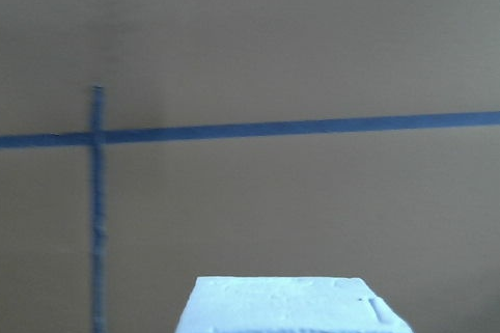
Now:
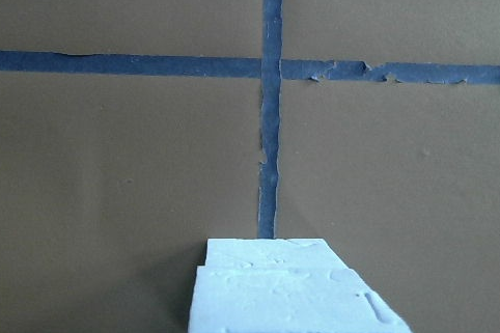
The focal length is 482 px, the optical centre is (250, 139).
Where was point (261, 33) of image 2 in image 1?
out of view
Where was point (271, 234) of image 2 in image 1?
out of view
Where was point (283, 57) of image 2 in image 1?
out of view
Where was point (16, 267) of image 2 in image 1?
[487, 260]
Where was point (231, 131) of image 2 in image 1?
out of view
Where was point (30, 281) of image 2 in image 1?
[497, 269]
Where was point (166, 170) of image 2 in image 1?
out of view
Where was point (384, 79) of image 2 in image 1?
out of view
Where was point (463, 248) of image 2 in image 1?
out of view
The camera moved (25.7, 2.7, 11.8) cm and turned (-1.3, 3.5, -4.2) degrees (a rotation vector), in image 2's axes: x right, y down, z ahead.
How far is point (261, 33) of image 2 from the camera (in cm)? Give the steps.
Match in image 1: out of view, so can't triangulate
Depth ~ 23.9 cm
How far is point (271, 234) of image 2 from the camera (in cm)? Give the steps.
Match in image 1: out of view, so can't triangulate
Depth ~ 24.5 cm
